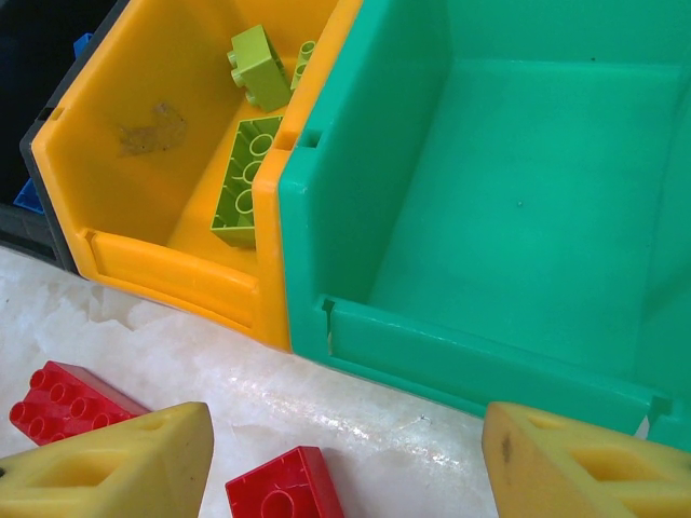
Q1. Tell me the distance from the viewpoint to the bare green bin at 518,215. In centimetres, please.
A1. 17.6 centimetres

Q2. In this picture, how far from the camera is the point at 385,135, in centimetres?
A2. 15.8 centimetres

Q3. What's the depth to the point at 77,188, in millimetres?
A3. 182 millimetres

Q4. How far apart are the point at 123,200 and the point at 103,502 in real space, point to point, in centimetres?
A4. 17.5 centimetres

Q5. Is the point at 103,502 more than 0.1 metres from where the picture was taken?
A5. no

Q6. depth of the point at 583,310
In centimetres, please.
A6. 15.5 centimetres

